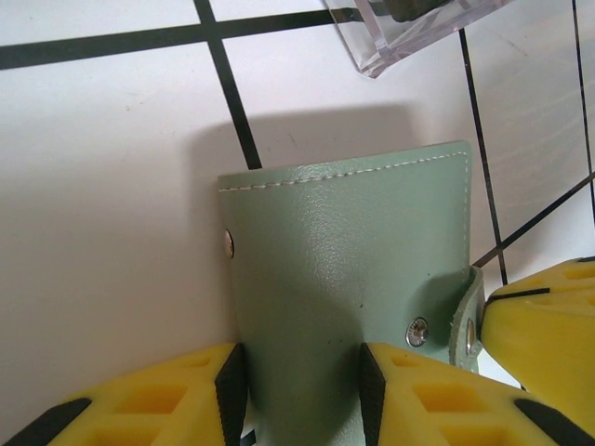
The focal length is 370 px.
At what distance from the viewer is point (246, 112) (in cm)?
9.2

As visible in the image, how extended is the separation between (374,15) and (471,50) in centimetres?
5.9

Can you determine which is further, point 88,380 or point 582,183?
point 582,183

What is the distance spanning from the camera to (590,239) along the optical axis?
211mm

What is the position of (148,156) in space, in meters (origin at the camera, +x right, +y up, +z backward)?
(-0.032, 0.015, -0.080)

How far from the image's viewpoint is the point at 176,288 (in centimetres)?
8.5

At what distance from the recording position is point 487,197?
5.95 inches

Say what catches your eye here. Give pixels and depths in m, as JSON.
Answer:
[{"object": "card holder", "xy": [344, 269], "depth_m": 0.086}]

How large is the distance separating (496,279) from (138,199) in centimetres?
14.7

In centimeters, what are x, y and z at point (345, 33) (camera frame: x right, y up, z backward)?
(1.4, 5.5, -10.6)

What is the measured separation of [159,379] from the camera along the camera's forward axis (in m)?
0.071

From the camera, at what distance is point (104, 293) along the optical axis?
0.077 m

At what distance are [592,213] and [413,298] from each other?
0.179 meters

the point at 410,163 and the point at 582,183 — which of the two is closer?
the point at 410,163

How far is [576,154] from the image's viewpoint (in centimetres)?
19.5

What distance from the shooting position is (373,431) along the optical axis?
8.1 centimetres

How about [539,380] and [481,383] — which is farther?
[539,380]

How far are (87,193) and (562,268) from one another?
0.442 ft
